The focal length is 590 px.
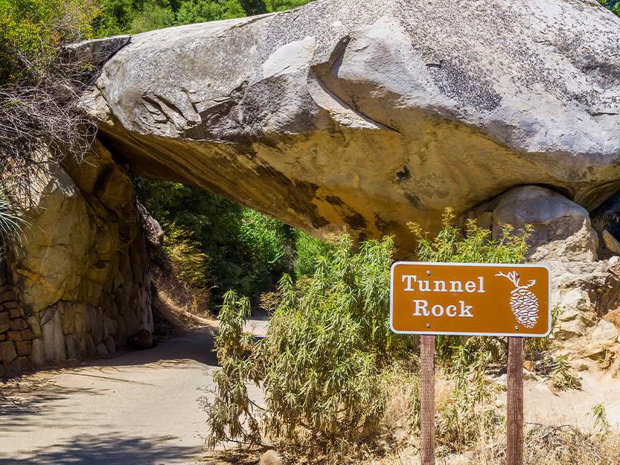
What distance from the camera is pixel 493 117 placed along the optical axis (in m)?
7.03

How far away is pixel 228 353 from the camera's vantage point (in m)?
5.27

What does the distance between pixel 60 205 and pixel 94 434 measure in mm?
4025

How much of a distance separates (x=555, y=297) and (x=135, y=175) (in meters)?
9.43

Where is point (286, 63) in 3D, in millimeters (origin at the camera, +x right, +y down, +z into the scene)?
(-298, -2184, 7704)

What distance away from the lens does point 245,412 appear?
4.97 metres

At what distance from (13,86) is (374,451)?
7504mm

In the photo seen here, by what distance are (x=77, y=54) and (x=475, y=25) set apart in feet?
19.9

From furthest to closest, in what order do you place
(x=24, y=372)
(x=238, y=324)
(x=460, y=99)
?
(x=24, y=372), (x=460, y=99), (x=238, y=324)

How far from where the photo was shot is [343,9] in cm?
759

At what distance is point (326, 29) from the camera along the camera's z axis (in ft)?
24.7

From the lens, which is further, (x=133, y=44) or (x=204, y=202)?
(x=204, y=202)

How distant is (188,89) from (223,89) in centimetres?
58

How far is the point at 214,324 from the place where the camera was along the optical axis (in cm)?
1634

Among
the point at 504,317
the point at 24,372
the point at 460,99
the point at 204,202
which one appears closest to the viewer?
the point at 504,317

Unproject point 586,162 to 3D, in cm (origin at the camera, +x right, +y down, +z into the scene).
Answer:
(346, -88, 712)

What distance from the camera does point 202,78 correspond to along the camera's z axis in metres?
8.37

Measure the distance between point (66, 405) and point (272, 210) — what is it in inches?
166

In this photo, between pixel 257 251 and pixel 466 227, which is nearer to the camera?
pixel 466 227

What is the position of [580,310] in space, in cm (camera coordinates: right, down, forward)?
(305, 88, 644)

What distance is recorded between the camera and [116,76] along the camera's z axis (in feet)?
29.9

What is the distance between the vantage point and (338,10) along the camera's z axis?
7.62 m

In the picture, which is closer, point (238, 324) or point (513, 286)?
point (513, 286)
